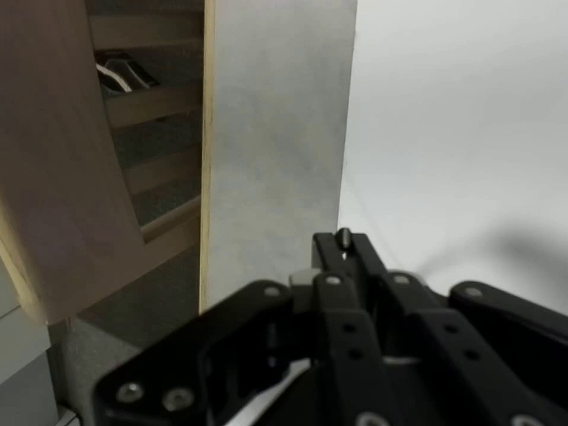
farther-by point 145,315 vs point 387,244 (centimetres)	151.7
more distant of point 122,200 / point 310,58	point 122,200
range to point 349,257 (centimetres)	16.0
